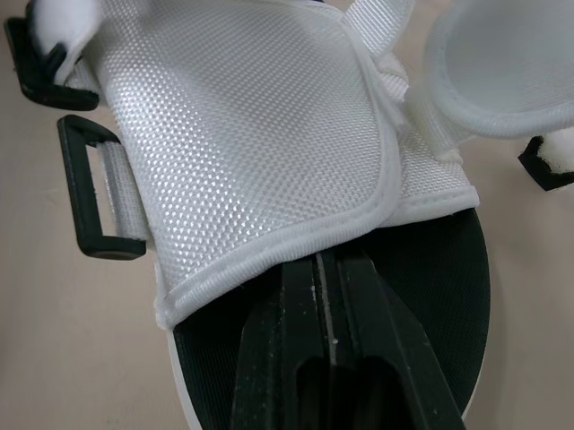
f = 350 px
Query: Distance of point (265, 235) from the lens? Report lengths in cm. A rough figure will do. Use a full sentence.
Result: From the lens, point (265, 235) is about 7 cm away.
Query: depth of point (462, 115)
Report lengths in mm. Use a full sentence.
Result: The range from the camera to point (462, 115) is 87 mm.
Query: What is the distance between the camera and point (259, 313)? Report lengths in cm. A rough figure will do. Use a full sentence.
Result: From the viewpoint of this photo, point (259, 313) is 7 cm away.
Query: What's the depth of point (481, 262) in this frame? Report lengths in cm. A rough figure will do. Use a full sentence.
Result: Looking through the camera, point (481, 262) is about 12 cm away.
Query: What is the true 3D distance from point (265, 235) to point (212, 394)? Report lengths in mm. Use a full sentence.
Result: distance from point (265, 235) to point (212, 394) is roughly 41 mm
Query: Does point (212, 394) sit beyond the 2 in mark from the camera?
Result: Yes
